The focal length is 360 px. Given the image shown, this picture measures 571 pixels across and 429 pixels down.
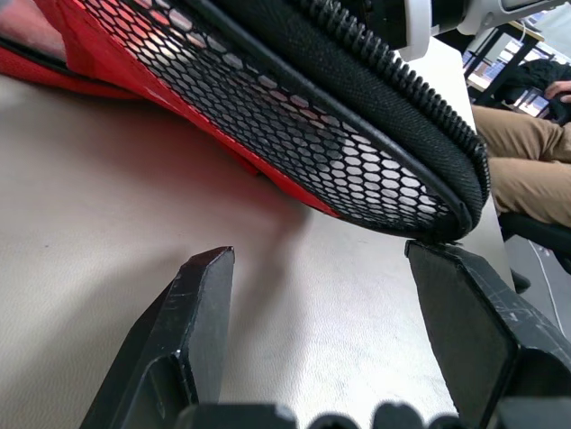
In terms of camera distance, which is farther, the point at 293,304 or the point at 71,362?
the point at 293,304

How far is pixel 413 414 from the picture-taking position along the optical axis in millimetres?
55

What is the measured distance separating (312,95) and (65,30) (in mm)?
101

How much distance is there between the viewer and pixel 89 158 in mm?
137

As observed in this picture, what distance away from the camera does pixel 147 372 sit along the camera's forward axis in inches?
2.27

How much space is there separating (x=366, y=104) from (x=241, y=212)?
9.4 cm

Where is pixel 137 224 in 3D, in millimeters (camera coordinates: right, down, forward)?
(-53, 4, 127)

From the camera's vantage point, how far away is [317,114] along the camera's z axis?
0.070m

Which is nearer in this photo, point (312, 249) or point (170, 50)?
point (170, 50)

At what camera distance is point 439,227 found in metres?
0.088

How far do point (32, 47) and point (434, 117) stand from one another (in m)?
0.163

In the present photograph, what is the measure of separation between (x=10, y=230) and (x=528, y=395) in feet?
0.450

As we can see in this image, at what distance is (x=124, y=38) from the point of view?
0.085 m

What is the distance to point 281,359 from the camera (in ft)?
0.371

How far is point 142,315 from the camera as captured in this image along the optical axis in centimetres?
7.0

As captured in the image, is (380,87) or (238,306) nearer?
(380,87)

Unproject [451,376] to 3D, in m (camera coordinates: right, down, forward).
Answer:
(0.037, 0.036, 0.079)

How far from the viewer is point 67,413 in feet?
0.273

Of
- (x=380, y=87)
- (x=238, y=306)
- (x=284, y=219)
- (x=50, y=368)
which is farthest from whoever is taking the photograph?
(x=284, y=219)

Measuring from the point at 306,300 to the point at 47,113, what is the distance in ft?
0.421

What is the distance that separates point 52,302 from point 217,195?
0.072 metres

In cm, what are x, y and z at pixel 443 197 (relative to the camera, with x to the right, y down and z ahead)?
(3.3, -0.4, 7.5)

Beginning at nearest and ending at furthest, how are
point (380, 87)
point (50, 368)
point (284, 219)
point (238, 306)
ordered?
point (380, 87) → point (50, 368) → point (238, 306) → point (284, 219)
